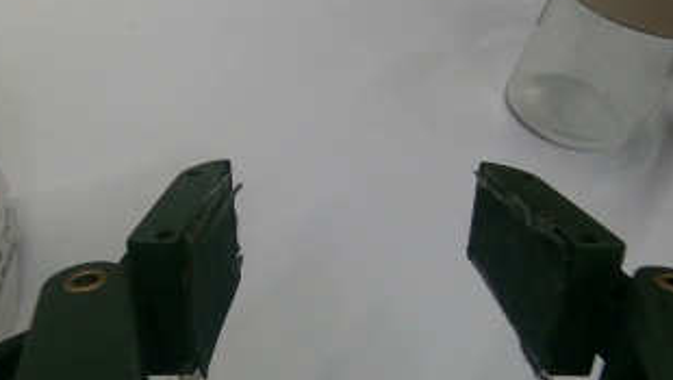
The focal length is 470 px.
What is the direct line distance between pixel 643,357 and pixel 81,14 (centimeters)?
Approximately 35.2 centimeters.
distance from pixel 624,22 to pixel 42,235 (centimeters)?
Approximately 27.7 centimeters.
Estimate the distance from the camera to pixel 302,363. Measure in centimeters.
Approximately 17.8 centimeters.
